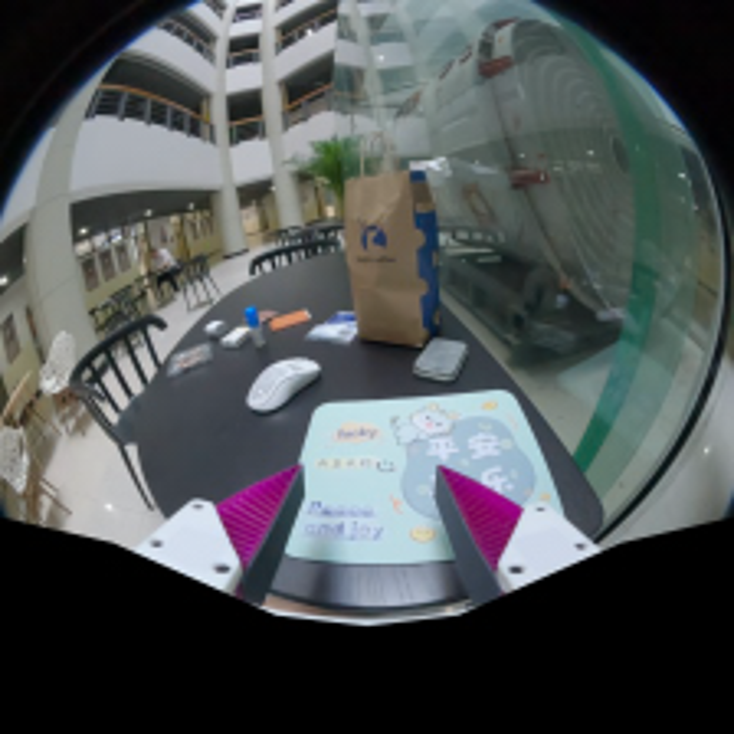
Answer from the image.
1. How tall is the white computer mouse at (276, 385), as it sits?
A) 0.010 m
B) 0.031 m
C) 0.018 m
B) 0.031 m
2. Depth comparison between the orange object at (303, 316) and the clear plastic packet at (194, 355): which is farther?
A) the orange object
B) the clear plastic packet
A) the orange object
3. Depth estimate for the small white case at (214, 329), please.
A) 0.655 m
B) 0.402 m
A) 0.655 m
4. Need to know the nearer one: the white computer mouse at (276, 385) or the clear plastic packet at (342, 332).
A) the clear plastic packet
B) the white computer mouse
B) the white computer mouse
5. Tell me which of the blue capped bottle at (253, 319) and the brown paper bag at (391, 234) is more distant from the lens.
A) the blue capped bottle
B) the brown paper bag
A) the blue capped bottle
